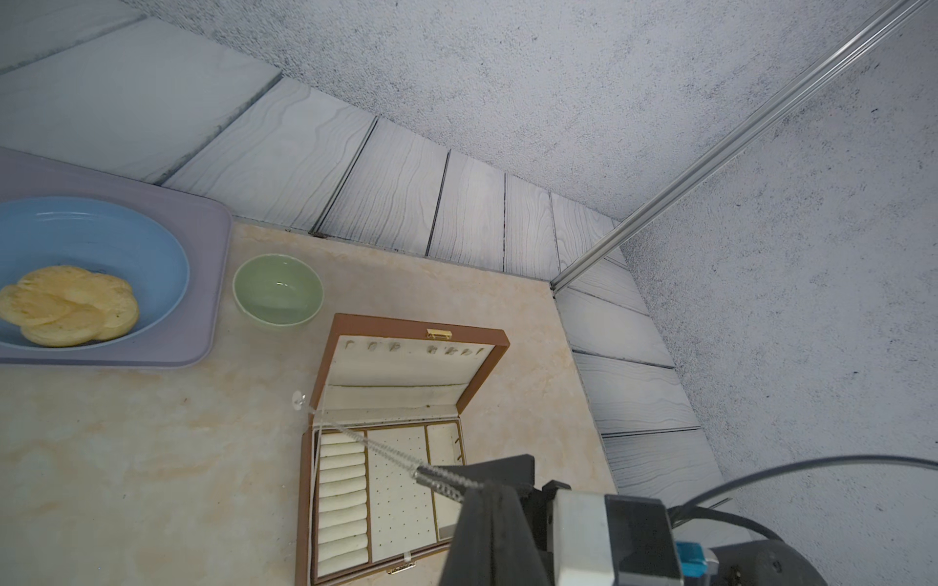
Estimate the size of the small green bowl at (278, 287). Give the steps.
Physical span ≈ 10.7 cm
Edge pixels: (271, 254), (285, 327)
Apparent span = √((285 - 271)² + (327 - 254)²) = 74 px
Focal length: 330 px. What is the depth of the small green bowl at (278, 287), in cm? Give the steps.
Depth = focal length × physical span / apparent span = 330 × 10.7 / 74 = 47.7 cm
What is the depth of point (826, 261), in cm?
56.4
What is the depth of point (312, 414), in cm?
42.8
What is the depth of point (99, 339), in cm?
37.6
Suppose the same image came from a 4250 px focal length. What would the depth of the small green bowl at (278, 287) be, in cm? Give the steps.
Depth = focal length × physical span / apparent span = 4250 × 10.7 / 74 = 614.5 cm
